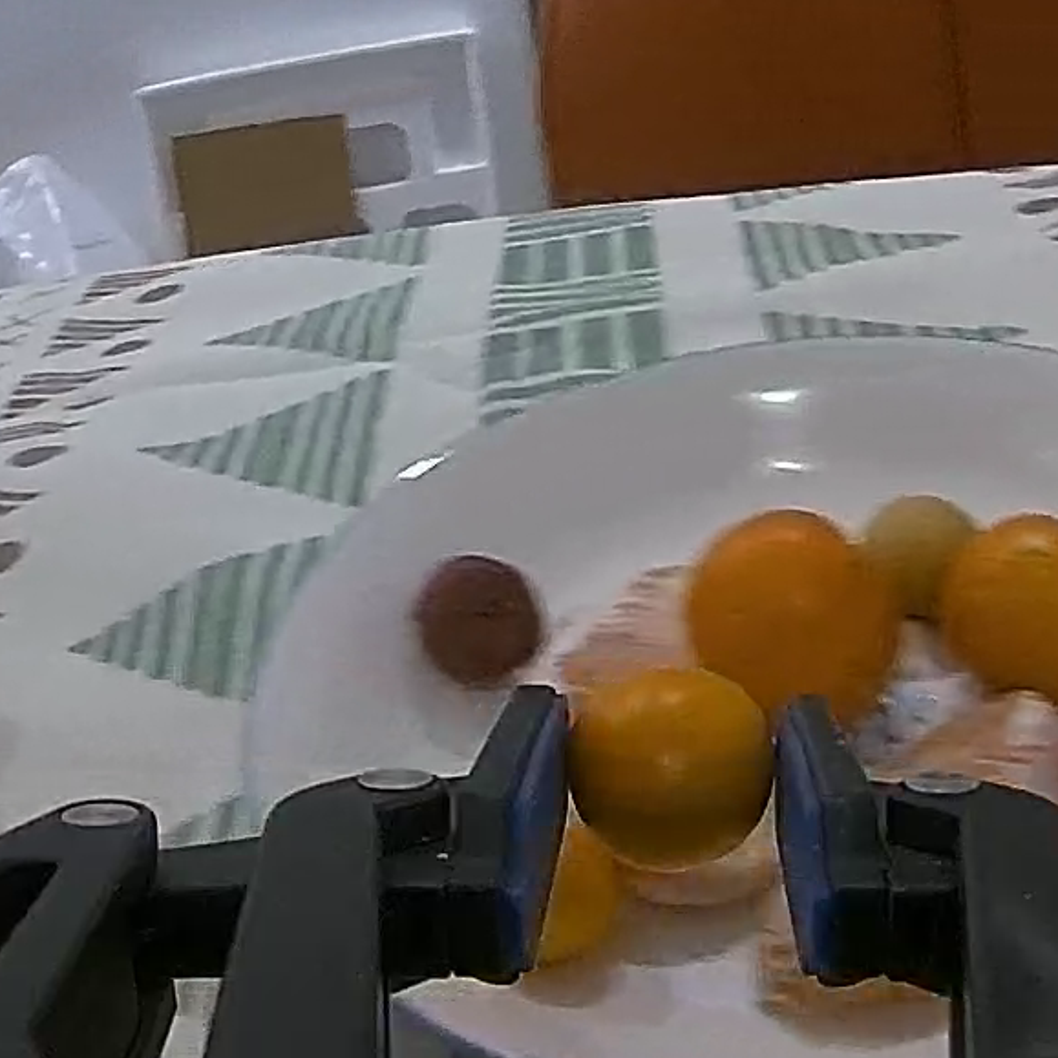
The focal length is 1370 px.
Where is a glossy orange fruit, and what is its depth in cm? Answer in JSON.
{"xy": [671, 766], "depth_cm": 12.6}
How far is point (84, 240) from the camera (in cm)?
164.7
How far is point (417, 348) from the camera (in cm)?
43.2
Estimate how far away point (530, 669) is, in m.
0.267
